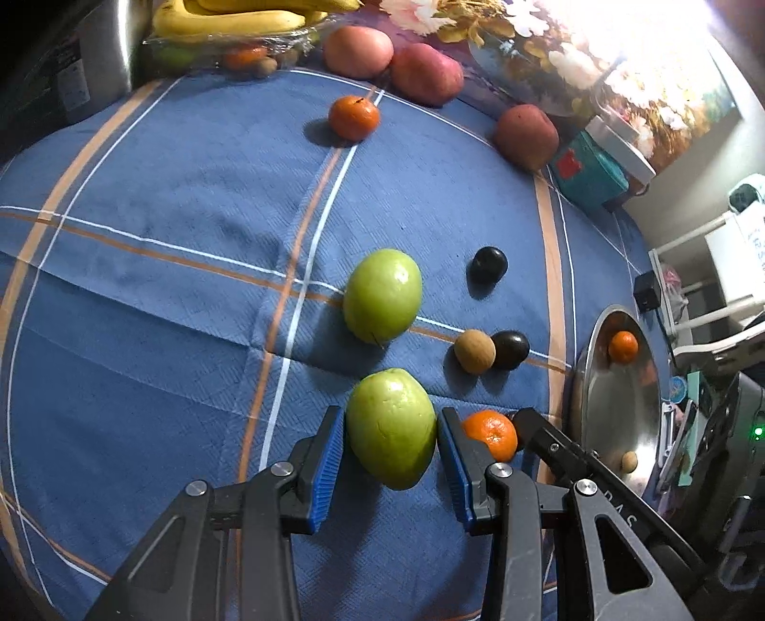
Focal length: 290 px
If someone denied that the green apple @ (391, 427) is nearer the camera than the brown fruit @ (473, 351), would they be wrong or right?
wrong
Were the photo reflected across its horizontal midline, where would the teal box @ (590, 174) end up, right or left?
right
